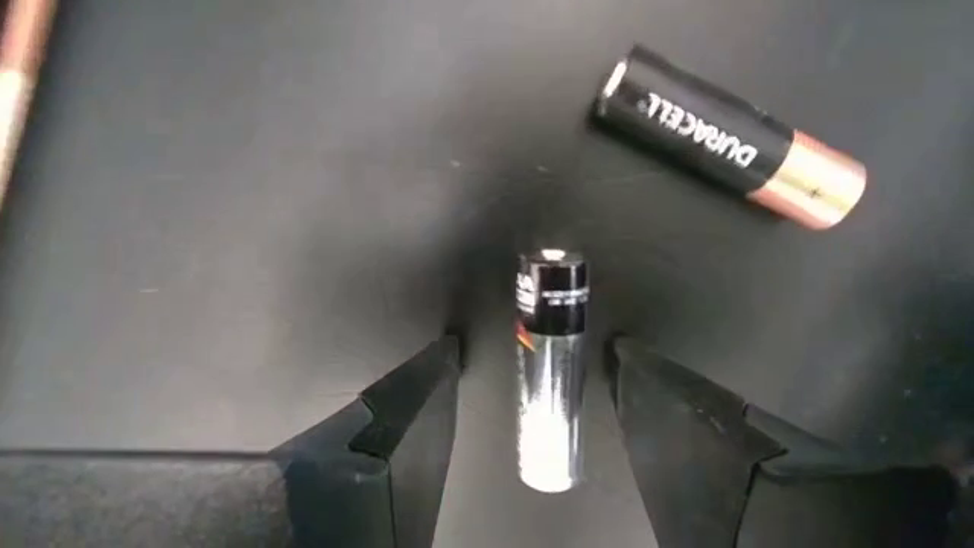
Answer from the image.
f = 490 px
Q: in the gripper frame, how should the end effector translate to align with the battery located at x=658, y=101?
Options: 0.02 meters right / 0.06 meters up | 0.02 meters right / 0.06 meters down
0.02 meters right / 0.06 meters up
